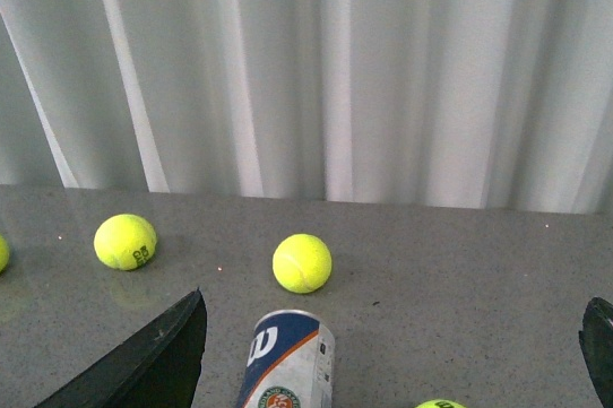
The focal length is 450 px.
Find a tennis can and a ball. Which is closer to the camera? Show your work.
Tennis can: at (283, 398), depth: about 32.8 cm
Ball: at (302, 262), depth: about 50.0 cm
Compare the depths: 32.8 < 50.0
Closer: tennis can
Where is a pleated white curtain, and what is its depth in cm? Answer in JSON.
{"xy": [440, 66], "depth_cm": 61.7}
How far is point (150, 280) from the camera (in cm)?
54.6
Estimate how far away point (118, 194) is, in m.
0.738
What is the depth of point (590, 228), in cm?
66.3
